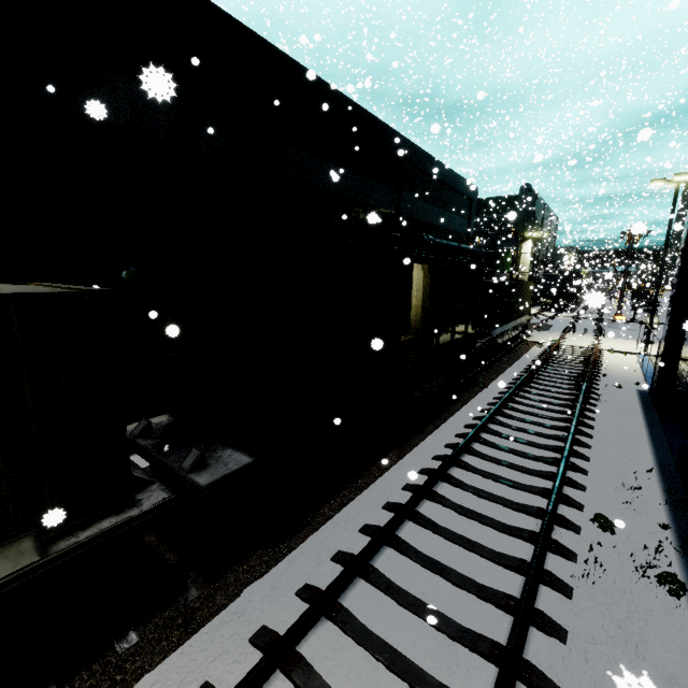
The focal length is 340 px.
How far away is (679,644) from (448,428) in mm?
6125

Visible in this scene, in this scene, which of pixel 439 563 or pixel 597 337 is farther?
pixel 597 337

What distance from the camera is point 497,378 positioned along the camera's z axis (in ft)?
50.5

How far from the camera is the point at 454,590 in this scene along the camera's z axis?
15.9 ft

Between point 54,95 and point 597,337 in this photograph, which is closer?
point 54,95

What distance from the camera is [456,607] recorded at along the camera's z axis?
181 inches

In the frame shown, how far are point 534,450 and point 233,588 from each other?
24.9 feet

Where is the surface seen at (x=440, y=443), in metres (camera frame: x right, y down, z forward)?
(2.58, 2.67, 9.23)

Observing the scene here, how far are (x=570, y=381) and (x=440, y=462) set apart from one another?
10138mm

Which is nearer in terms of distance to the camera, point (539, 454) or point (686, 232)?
point (539, 454)

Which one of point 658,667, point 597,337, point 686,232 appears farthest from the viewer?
point 597,337

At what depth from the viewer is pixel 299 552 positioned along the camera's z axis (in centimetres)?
561

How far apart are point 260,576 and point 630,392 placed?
50.8 feet

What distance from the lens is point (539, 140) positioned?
32.0 ft

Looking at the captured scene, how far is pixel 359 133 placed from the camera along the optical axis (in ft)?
46.0

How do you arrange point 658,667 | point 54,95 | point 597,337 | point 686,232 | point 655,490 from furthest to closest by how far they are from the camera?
1. point 597,337
2. point 686,232
3. point 655,490
4. point 54,95
5. point 658,667

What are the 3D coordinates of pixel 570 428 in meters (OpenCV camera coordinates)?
(6.47, 2.41, 9.83)

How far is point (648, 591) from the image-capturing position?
5.02 m

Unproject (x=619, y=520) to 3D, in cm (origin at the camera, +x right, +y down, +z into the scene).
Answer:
(469, 301, 585)

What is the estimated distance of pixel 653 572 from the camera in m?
5.35

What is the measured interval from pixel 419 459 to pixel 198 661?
5733 mm

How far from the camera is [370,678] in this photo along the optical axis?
377cm

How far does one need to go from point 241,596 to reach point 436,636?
8.72 feet
